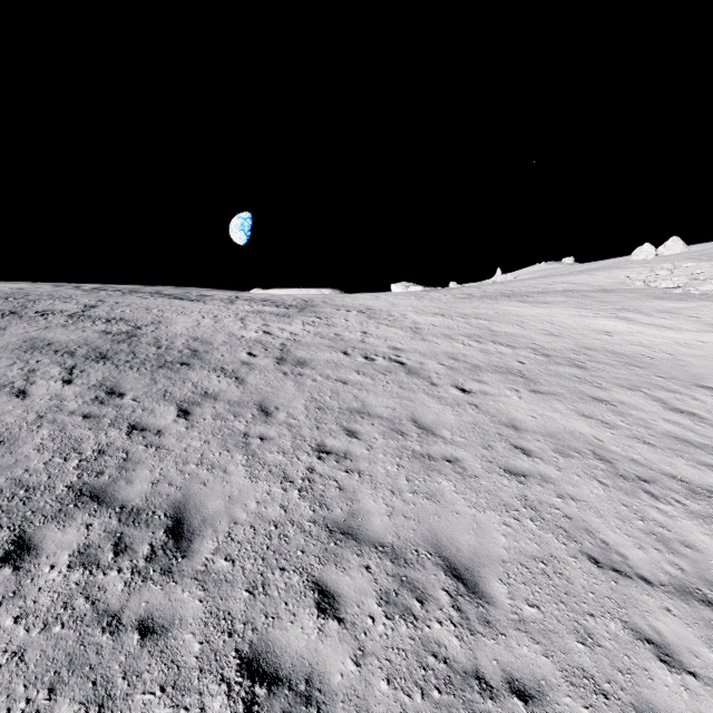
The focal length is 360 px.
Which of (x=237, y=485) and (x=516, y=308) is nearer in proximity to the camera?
(x=237, y=485)

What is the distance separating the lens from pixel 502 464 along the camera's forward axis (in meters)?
7.81

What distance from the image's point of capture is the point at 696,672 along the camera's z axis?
4164 millimetres

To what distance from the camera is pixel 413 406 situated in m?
10.2

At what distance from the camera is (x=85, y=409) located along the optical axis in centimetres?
851

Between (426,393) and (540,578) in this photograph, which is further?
(426,393)

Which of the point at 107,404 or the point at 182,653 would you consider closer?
the point at 182,653

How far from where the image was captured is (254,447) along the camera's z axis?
7625mm

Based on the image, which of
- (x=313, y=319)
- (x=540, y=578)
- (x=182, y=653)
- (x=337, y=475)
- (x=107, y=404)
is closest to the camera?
(x=182, y=653)

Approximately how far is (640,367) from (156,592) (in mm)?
16844

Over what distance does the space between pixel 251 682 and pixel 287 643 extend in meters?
0.50

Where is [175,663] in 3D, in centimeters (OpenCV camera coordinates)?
(-189, 320, 372)

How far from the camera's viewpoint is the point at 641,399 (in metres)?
11.4

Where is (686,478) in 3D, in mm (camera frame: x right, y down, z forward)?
(7181, 2652, 7750)

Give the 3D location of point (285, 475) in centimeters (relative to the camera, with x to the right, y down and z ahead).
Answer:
(-136, 228, 684)

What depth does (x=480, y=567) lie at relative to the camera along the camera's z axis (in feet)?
17.2

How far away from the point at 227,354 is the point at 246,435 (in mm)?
6282

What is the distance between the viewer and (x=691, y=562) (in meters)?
5.68

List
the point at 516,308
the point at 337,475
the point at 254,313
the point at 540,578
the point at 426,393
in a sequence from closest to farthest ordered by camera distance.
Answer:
the point at 540,578 < the point at 337,475 < the point at 426,393 < the point at 254,313 < the point at 516,308

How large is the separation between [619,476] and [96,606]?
30.8 ft

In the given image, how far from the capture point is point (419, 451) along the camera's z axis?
8.02 meters

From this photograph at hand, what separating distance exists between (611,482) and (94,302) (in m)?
29.3

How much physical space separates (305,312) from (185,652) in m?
21.6
